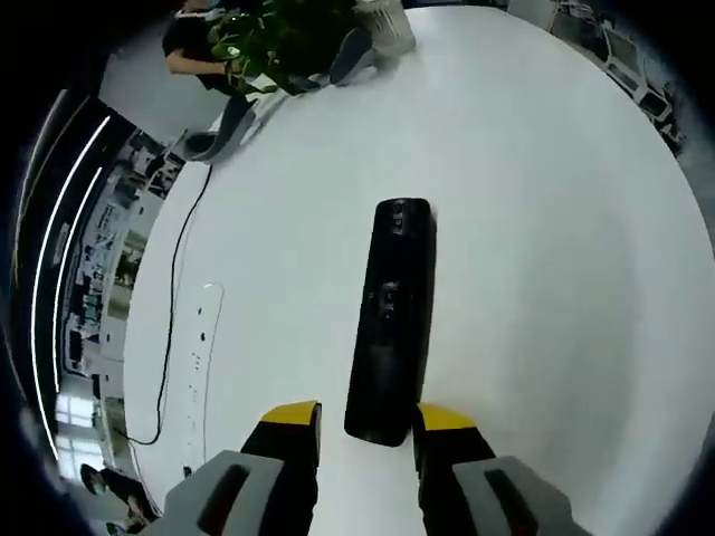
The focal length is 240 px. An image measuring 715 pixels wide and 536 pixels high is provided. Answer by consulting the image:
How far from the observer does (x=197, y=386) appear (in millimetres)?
207

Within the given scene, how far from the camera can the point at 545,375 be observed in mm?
103

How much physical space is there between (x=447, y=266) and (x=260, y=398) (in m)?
0.180

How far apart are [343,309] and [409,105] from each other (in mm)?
226

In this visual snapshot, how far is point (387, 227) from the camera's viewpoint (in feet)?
0.474

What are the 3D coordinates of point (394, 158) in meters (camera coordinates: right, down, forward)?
(0.022, -0.111, 0.184)

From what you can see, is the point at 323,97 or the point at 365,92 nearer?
the point at 365,92

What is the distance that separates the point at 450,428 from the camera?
7.9 cm

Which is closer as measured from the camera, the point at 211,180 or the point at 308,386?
the point at 308,386

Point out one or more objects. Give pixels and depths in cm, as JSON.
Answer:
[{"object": "long black remote control", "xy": [390, 322], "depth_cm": 13.0}]

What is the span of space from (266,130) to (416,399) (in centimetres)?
42.7

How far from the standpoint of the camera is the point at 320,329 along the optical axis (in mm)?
165

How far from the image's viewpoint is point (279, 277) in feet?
0.635

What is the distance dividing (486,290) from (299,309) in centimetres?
13.4

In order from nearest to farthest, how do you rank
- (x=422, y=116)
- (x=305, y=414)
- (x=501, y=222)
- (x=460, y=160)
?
(x=305, y=414)
(x=501, y=222)
(x=460, y=160)
(x=422, y=116)

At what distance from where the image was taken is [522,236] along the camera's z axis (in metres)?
0.130

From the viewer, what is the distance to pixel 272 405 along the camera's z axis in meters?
0.163

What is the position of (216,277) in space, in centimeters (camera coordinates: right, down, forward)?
(-18.0, -0.9, 23.6)
